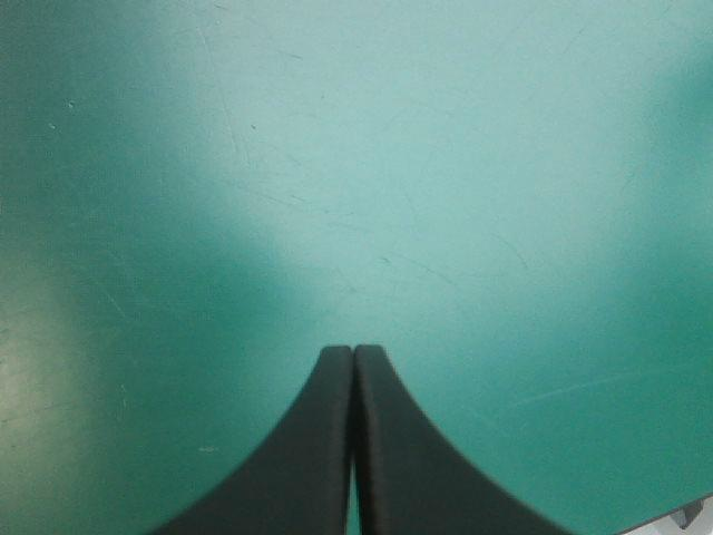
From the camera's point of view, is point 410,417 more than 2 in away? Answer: yes
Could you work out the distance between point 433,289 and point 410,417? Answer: roughly 8.7 in
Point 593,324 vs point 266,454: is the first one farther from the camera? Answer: yes
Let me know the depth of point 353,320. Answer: roughly 11.7 in
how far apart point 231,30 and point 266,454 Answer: roughly 10.1 in
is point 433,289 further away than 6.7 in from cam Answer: yes
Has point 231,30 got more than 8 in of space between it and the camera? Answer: yes
